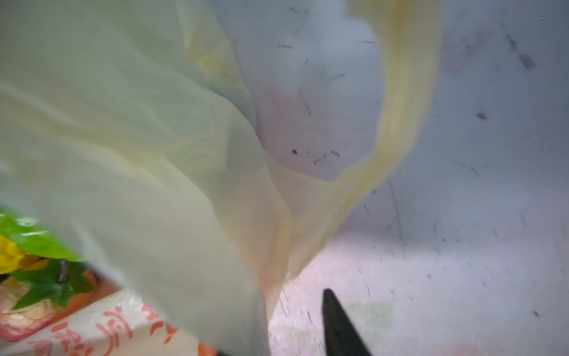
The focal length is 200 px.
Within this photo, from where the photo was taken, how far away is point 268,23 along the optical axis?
13.5 centimetres

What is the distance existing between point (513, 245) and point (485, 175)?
0.039m

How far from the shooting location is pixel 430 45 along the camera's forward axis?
0.116 metres

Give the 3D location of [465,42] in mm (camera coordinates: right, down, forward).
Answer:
(101, -74, 113)

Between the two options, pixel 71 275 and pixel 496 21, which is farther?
pixel 71 275

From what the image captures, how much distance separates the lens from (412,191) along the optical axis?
12.0 centimetres

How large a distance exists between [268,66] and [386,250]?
0.447ft

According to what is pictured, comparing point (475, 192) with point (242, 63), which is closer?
point (475, 192)

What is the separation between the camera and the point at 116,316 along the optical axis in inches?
5.30

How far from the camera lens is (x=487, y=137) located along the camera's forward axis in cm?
11.2

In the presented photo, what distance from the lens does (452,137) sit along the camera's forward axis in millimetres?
115

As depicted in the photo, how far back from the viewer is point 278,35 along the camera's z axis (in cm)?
13.4

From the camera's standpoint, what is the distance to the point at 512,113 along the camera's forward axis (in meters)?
0.109

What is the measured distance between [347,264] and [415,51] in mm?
127

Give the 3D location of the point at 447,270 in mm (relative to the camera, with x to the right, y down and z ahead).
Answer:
(95, 48, 118)

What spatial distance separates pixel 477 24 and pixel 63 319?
1.033 feet

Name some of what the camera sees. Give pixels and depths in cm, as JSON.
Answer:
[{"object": "pale-yellow loop handle", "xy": [403, 107], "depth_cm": 12.0}]
